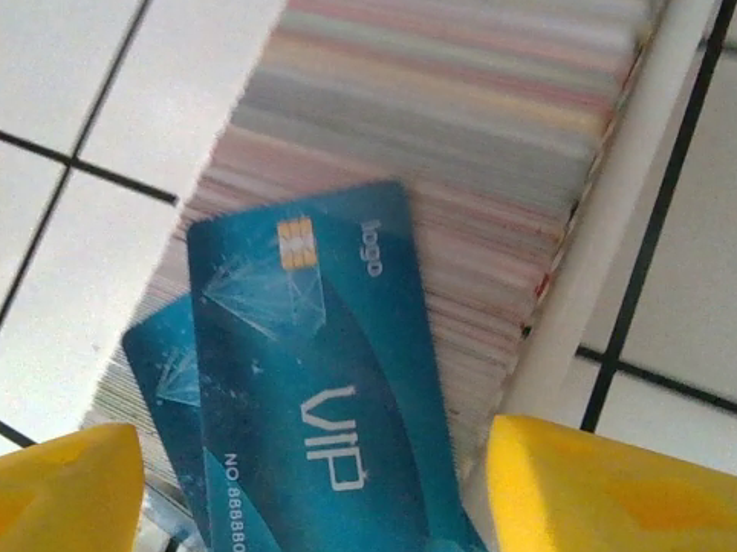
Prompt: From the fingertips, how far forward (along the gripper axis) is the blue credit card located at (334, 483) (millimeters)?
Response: Something like 21 mm.

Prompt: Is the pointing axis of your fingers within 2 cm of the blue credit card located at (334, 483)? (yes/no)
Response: No

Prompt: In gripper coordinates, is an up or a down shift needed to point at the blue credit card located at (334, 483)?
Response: Go down.

